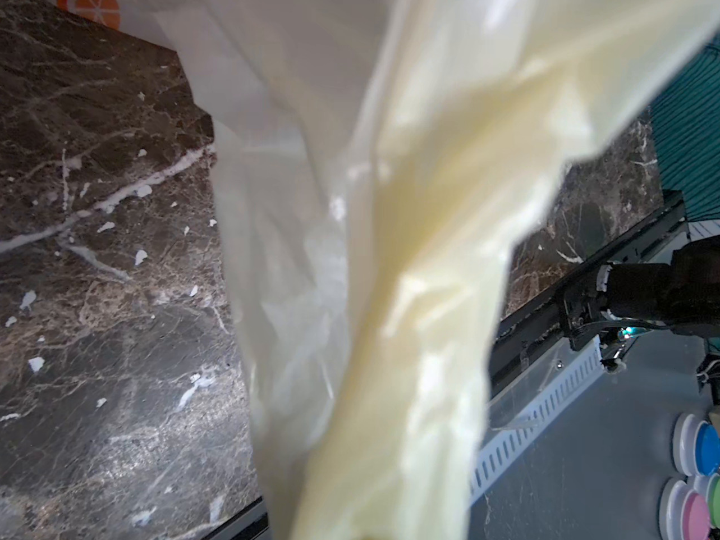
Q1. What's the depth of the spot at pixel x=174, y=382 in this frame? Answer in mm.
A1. 220

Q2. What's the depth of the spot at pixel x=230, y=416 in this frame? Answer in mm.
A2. 238

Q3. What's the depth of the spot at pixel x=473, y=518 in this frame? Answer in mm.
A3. 354

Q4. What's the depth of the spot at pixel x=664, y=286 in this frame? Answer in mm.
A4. 406

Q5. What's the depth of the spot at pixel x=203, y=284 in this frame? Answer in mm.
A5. 230

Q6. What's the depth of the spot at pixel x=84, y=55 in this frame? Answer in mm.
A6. 196

